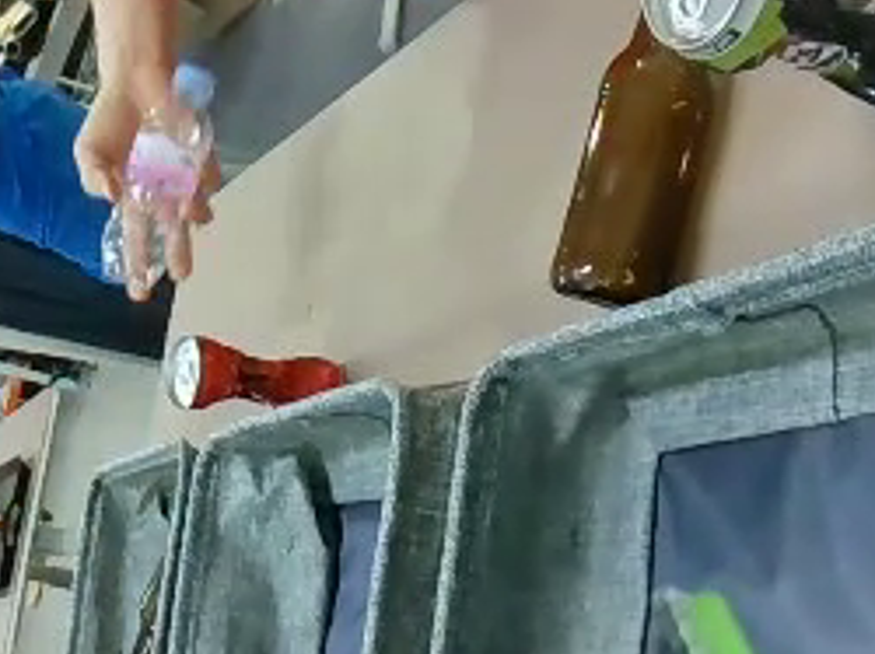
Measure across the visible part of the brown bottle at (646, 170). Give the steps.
Actual span ~ 5.4 cm
Edges: (582, 153), (693, 183)
Span in pixels = sqrt((693 - 582)**2 + (183 - 153)**2) = 115 px
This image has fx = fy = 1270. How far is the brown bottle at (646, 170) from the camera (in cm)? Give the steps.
Distance = focal length * actual span / span in pixels = 1270 * 5.4 / 115 = 59.6 cm
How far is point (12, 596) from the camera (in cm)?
237.0
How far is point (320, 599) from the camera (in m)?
0.789
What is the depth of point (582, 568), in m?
0.540
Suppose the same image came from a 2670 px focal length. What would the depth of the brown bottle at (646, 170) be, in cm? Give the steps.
Distance = focal length * actual span / span in pixels = 2670 * 5.4 / 115 = 125.4 cm
